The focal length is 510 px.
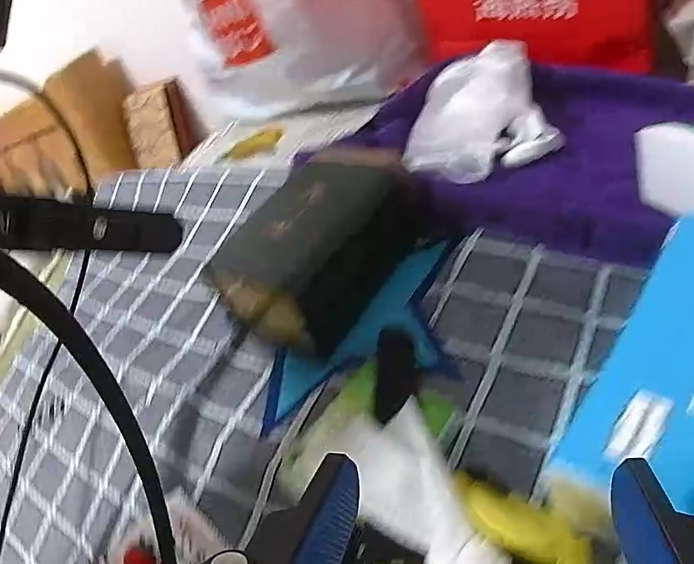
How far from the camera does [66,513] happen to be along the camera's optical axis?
11.17 inches

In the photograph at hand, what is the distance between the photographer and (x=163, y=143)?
3.038 ft

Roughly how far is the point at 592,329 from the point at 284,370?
6.99 inches

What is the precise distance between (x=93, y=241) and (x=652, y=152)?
304 mm

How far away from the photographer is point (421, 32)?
535mm

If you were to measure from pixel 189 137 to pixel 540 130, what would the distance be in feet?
2.489

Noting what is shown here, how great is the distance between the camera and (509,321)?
0.269m

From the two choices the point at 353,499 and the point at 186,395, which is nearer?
the point at 353,499

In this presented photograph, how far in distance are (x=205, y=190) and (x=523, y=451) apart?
1.223ft

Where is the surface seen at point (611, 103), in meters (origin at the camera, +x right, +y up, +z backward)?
(0.222, 0.165, -0.389)

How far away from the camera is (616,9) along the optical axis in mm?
366

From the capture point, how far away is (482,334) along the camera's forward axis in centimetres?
26.9

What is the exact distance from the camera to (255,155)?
528 mm

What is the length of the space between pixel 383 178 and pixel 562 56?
0.866 feet

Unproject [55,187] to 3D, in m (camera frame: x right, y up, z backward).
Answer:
(-0.833, 0.274, -1.258)

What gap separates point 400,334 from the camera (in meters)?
0.268

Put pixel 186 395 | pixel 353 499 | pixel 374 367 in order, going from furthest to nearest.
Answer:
pixel 186 395
pixel 374 367
pixel 353 499

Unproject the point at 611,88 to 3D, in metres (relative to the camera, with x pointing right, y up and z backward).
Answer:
(0.220, 0.178, -0.386)

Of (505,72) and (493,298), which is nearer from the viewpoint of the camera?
(493,298)

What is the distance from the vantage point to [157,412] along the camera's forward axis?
30.7 cm

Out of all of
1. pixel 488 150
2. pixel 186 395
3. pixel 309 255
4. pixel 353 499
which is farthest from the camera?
pixel 488 150

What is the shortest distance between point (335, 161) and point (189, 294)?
153 mm
